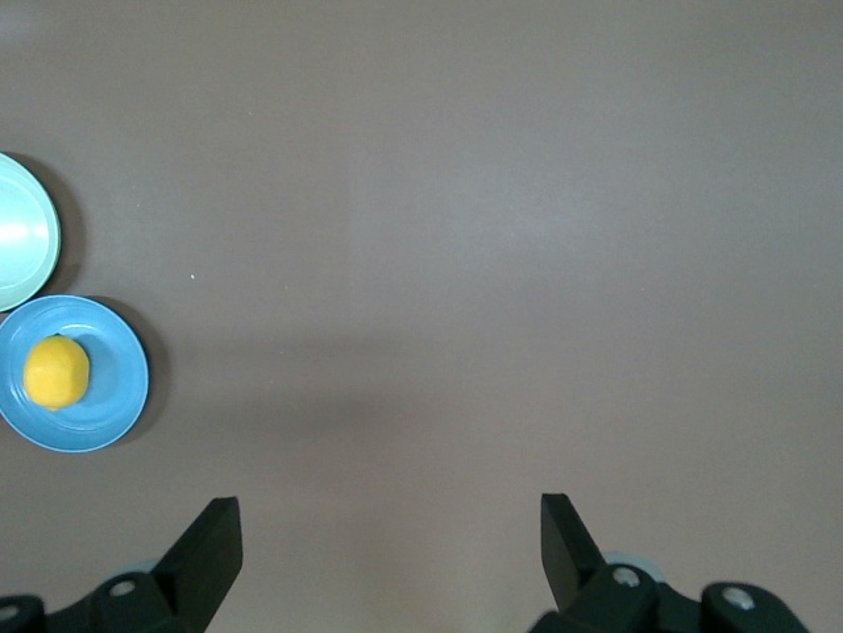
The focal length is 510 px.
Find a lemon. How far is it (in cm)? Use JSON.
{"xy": [57, 372], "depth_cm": 58.7}
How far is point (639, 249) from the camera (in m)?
0.626
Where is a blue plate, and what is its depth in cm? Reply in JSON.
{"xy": [116, 396], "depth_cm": 64.3}
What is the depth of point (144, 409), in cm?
65.3
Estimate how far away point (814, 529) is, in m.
0.664
